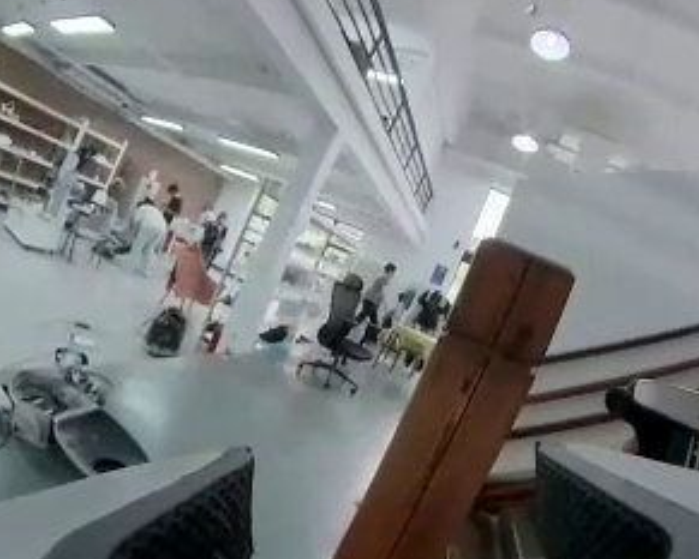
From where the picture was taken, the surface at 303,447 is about 2.3 m away.
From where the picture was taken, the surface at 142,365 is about 2.6 m away.
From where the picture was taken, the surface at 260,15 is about 2.0 m away.
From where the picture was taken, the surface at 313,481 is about 2.0 m away.
